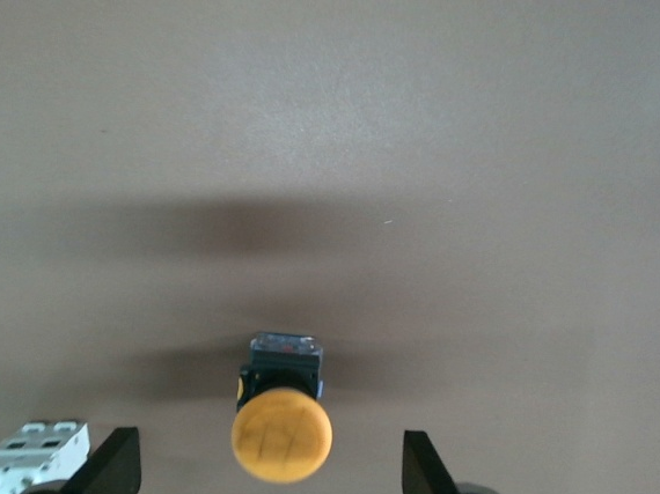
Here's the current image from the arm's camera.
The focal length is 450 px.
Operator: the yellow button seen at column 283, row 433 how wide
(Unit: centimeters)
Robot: Around 3.8 cm across.
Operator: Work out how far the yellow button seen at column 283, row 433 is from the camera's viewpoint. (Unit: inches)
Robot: Around 6.6 in.
